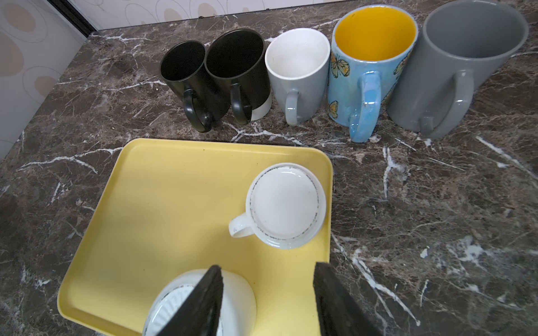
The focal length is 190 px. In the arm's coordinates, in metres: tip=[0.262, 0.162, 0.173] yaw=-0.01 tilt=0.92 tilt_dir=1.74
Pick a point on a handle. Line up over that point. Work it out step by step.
Handle: at (363, 121)
Where the gripper would land: (295, 264)
Offset right in the picture ≈ 0.089 m
Offset up in the picture ≈ 0.131 m
Picture right, in the arm's axes = (cos(yaw), sin(yaw)) = (cos(-0.01), sin(-0.01)) = (1.000, -0.010)
Picture up, in the arm's axes = (-sin(yaw), cos(yaw)) = (0.010, 1.000)
Move = offset right × picture right + offset up × picture up = 0.089 × (1.000, -0.010) + 0.131 × (0.010, 1.000) = (0.090, 0.130) m
Goal = tip + move = (0.262, 0.162) + (0.090, 0.130) = (0.352, 0.292) m
Distance to move = √(0.090² + 0.130²) = 0.158 m
Lined up already (within 0.02 m)? 0.158 ≥ 0.02, so no
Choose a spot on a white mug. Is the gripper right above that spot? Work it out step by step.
White mug: at (286, 203)
Where the gripper would land: (295, 264)
Offset right in the picture ≈ 0.002 m
Offset up in the picture ≈ 0.052 m
Picture right, in the arm's axes = (cos(yaw), sin(yaw)) = (cos(-0.01), sin(-0.01)) = (1.000, -0.010)
Picture up, in the arm's axes = (-sin(yaw), cos(yaw)) = (0.010, 1.000)
Move = offset right × picture right + offset up × picture up = 0.002 × (1.000, -0.010) + 0.052 × (0.010, 1.000) = (0.003, 0.052) m
Goal = tip + move = (0.262, 0.162) + (0.003, 0.052) = (0.265, 0.214) m
Distance to move = √(0.003² + 0.052²) = 0.052 m
Lined up (within 0.02 m)? 0.052 ≥ 0.02, so no
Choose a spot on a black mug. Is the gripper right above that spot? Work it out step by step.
Black mug: at (206, 102)
Where the gripper would land: (295, 264)
Offset right in the picture ≈ -0.126 m
Offset up in the picture ≈ 0.226 m
Picture right, in the arm's axes = (cos(yaw), sin(yaw)) = (cos(-0.01), sin(-0.01)) = (1.000, -0.010)
Picture up, in the arm's axes = (-sin(yaw), cos(yaw)) = (0.010, 1.000)
Move = offset right × picture right + offset up × picture up = -0.126 × (1.000, -0.010) + 0.226 × (0.010, 1.000) = (-0.124, 0.227) m
Goal = tip + move = (0.262, 0.162) + (-0.124, 0.227) = (0.138, 0.389) m
Distance to move = √((-0.124)² + 0.227²) = 0.259 m
Lined up (within 0.02 m)? 0.259 ≥ 0.02, so no
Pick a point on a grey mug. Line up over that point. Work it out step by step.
Grey mug: at (473, 33)
Where the gripper would land: (295, 264)
Offset right in the picture ≈ 0.216 m
Offset up in the picture ≈ 0.214 m
Picture right, in the arm's axes = (cos(yaw), sin(yaw)) = (cos(-0.01), sin(-0.01)) = (1.000, -0.010)
Picture up, in the arm's axes = (-sin(yaw), cos(yaw)) = (0.010, 1.000)
Move = offset right × picture right + offset up × picture up = 0.216 × (1.000, -0.010) + 0.214 × (0.010, 1.000) = (0.218, 0.212) m
Goal = tip + move = (0.262, 0.162) + (0.218, 0.212) = (0.480, 0.374) m
Distance to move = √(0.218² + 0.212²) = 0.304 m
Lined up already (within 0.02 m)? 0.304 ≥ 0.02, so no
